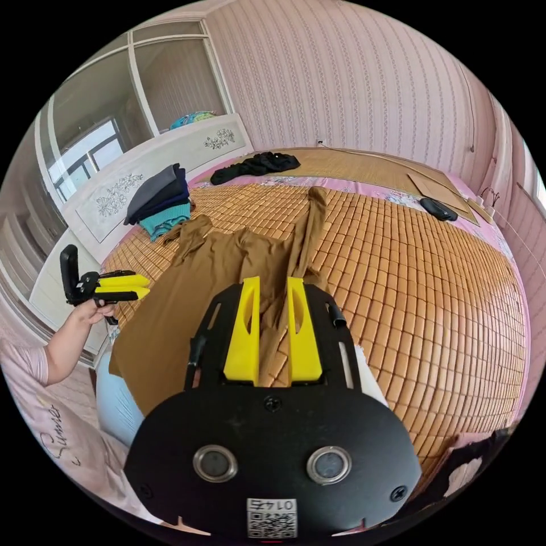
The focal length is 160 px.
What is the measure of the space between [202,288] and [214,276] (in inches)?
1.65

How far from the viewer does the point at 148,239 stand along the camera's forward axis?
0.633 metres

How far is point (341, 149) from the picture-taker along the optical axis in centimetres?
98.0

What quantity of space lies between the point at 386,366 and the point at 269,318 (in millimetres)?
215

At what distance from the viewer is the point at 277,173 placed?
774 millimetres

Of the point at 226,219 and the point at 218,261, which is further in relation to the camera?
the point at 226,219

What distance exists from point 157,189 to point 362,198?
31.53 inches

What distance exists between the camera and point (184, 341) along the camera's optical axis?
0.279m

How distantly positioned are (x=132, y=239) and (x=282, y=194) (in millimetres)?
884

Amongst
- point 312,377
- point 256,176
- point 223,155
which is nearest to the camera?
point 312,377

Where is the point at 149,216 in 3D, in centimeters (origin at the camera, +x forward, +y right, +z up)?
(54.8, -55.0, 26.6)

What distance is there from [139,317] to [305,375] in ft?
1.575

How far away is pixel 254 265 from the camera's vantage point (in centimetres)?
36.9

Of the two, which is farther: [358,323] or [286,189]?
[286,189]

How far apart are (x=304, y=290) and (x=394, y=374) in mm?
231

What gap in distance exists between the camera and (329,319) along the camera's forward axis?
0.264ft

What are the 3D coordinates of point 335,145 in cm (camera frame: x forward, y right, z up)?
(106.6, 53.7, 115.8)

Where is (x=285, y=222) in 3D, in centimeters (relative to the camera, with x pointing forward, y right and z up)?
(45.0, 3.4, 16.0)

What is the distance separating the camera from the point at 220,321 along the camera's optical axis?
0.262ft

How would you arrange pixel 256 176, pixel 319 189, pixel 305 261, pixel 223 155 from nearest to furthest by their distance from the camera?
pixel 305 261 → pixel 319 189 → pixel 256 176 → pixel 223 155

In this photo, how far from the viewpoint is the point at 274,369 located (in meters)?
0.225

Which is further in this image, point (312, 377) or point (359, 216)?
point (359, 216)

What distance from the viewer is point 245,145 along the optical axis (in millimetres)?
1339
